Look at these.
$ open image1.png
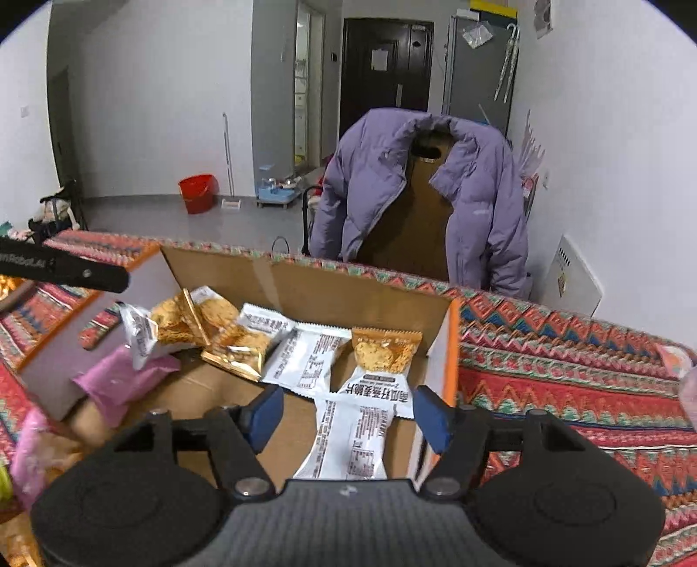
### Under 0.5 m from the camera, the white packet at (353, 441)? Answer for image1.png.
yes

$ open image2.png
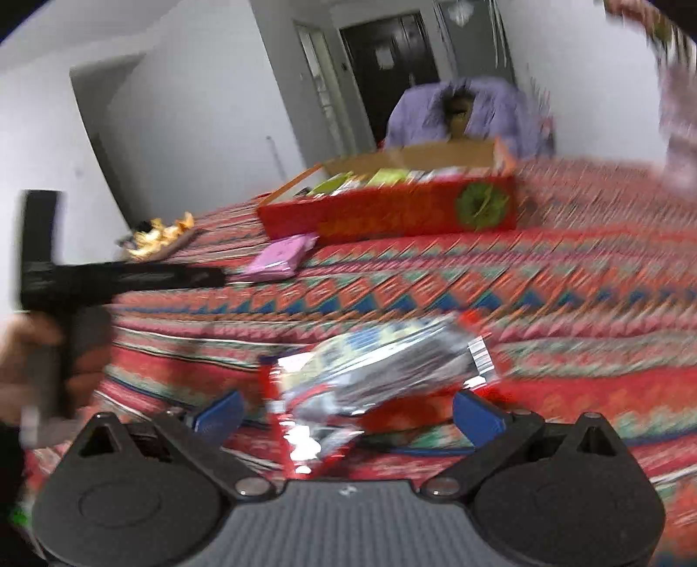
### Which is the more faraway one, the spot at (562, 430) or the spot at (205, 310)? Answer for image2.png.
spot at (205, 310)

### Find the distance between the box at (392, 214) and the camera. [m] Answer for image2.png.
0.350

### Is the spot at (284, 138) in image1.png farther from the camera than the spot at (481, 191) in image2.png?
yes

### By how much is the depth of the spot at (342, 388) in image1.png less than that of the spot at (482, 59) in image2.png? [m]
1.713

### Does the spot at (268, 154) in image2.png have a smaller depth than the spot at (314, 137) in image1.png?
yes

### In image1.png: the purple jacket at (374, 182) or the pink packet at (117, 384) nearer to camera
pink packet

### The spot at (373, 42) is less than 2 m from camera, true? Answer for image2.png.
no

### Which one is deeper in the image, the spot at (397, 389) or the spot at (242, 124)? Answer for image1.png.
spot at (242, 124)

